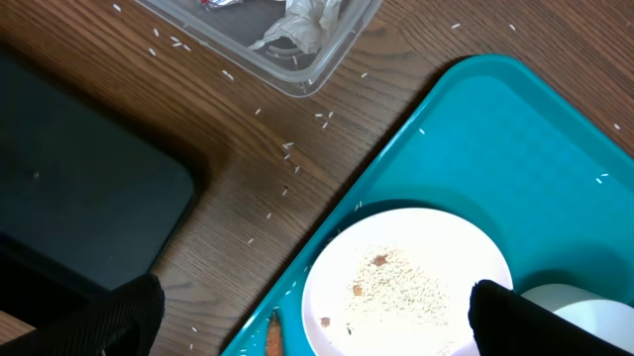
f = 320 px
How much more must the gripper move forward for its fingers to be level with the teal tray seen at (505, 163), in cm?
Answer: 18.6cm
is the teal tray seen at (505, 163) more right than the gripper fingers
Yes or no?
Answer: yes
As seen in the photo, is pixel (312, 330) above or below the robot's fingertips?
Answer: below
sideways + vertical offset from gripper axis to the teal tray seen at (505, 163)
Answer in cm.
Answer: right 16.4cm / down 3.9cm
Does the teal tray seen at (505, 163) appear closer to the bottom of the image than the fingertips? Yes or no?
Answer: no
